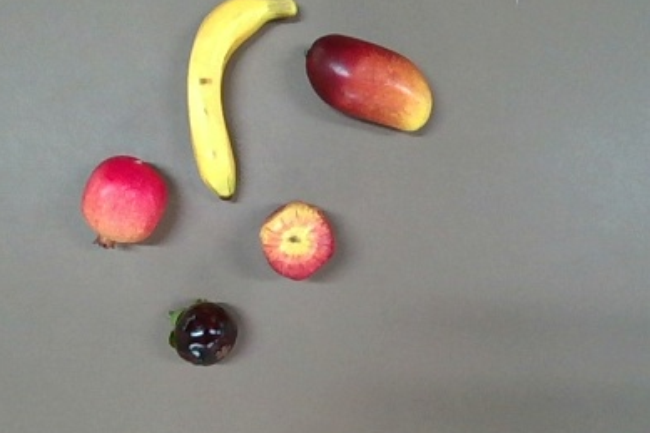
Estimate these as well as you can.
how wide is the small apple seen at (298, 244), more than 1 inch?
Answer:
yes
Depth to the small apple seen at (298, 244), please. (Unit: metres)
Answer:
It's 0.573 metres away.
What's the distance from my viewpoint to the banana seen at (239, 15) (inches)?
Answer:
It's 23.0 inches away.
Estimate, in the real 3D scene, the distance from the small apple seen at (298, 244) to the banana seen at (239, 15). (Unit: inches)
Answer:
About 8.5 inches.
